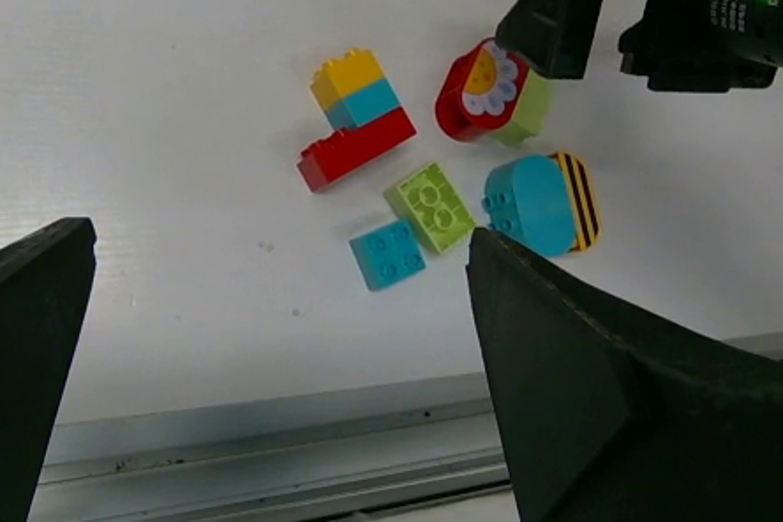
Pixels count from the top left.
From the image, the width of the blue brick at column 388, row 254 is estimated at 36 millimeters.
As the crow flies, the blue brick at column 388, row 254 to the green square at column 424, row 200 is 42 millimeters.
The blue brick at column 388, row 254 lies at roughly 394 millimeters from the camera.
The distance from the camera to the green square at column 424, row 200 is 412 millimeters.
